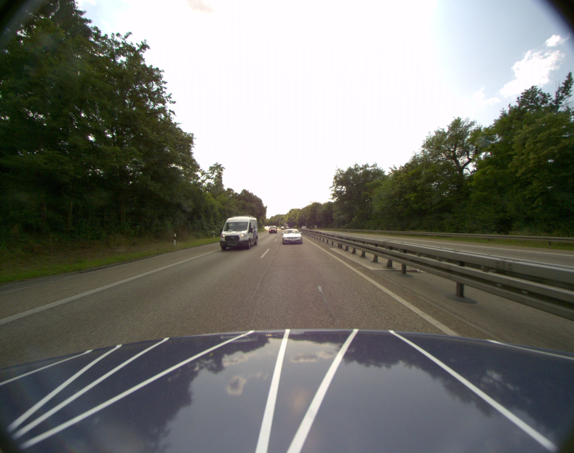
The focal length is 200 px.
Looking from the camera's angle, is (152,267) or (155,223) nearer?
(152,267)

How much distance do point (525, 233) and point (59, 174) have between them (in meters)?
32.0

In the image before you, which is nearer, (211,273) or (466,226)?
(211,273)

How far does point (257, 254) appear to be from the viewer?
12.2 meters

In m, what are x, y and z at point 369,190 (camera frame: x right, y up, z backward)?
(20.57, 9.70, -51.06)

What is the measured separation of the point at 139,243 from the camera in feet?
47.3

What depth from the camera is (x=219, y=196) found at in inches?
1620

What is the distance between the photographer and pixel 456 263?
6394 mm

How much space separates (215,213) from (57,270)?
2557 cm

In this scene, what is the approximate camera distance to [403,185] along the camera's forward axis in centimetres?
3157

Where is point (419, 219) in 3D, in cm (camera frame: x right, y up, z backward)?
(1965, 141, -3025)

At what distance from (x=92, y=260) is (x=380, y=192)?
39817mm

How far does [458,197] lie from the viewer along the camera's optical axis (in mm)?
24970

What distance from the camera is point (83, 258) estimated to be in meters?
10.1

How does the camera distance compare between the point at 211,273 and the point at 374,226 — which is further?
the point at 374,226

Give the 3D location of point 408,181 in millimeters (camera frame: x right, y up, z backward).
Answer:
(17858, 6951, -29861)

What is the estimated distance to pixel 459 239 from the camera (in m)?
21.0

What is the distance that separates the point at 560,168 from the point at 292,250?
67.4 feet

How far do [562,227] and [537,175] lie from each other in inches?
158

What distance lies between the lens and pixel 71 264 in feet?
29.5

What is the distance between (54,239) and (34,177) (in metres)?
3.16

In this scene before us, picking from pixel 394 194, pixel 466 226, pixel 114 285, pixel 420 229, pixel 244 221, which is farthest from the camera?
pixel 394 194

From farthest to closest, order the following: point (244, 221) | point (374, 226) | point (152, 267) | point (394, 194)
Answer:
point (374, 226), point (394, 194), point (244, 221), point (152, 267)
